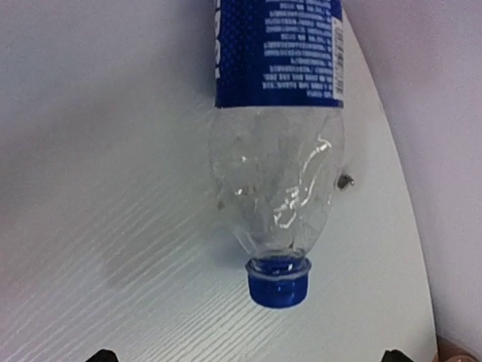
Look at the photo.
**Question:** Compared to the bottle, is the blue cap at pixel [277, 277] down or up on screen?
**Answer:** down

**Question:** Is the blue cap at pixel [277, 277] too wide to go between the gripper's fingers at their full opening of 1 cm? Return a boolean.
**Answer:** true

